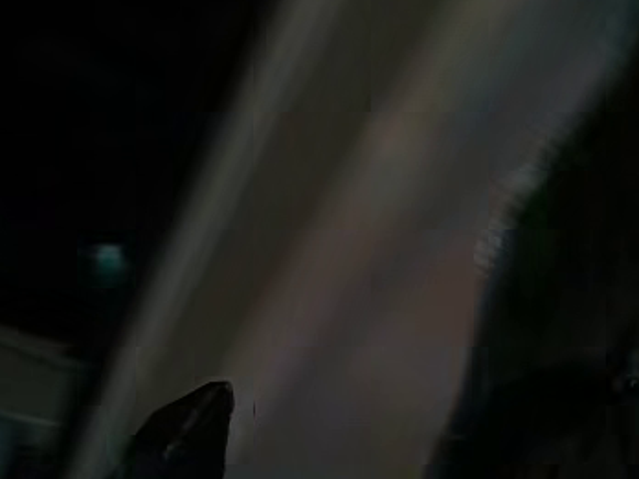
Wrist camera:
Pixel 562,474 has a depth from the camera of 10.4 centimeters.
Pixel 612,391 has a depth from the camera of 9.9 centimeters.
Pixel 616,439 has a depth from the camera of 9.7 centimeters.
